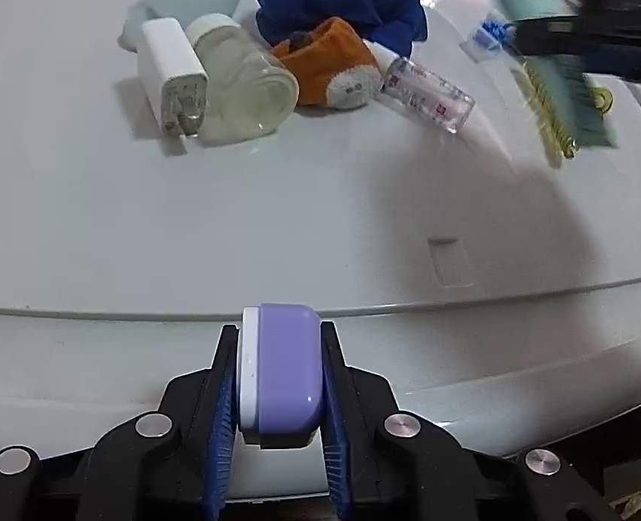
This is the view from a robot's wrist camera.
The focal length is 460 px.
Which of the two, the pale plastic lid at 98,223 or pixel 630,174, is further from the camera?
pixel 630,174
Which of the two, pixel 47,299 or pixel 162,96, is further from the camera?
pixel 162,96
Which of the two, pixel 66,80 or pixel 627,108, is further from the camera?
pixel 627,108
